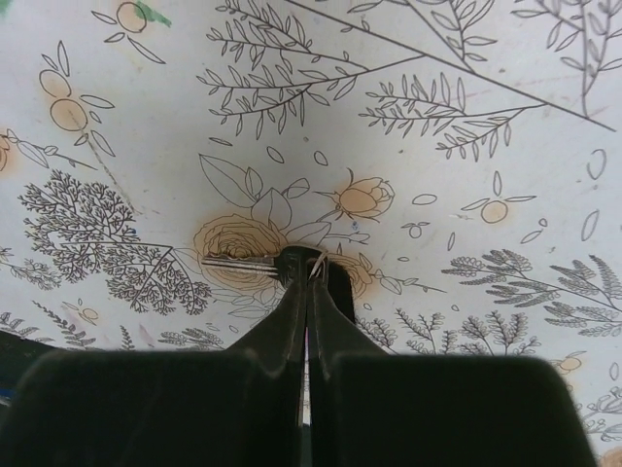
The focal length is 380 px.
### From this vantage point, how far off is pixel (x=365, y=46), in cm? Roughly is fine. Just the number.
11

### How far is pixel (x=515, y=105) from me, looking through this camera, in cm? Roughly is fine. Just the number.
11

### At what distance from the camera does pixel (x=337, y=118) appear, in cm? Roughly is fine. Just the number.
12

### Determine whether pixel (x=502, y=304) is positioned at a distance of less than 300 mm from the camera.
Yep.

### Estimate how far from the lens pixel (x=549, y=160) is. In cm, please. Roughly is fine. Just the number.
12

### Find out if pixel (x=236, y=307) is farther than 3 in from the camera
Yep.

